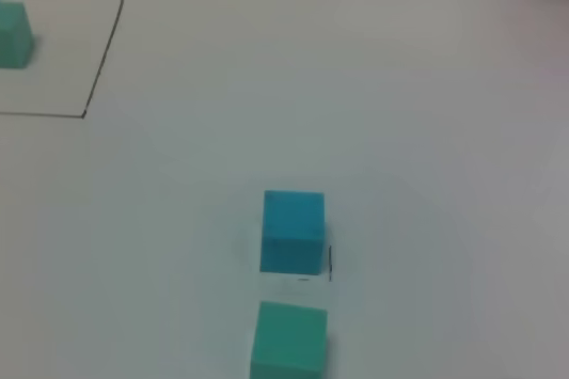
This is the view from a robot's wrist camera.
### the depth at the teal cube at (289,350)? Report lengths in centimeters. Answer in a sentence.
The teal cube at (289,350) appears at a camera distance of 36.5 cm.

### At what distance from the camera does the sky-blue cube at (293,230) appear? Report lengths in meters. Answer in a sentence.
From the viewpoint of this photo, the sky-blue cube at (293,230) is 0.418 m away.

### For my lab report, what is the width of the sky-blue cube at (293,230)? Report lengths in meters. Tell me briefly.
Width-wise, the sky-blue cube at (293,230) comes in at 0.040 m.

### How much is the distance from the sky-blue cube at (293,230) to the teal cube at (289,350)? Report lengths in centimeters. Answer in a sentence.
The distance separating the sky-blue cube at (293,230) and the teal cube at (289,350) is roughly 8.8 cm.

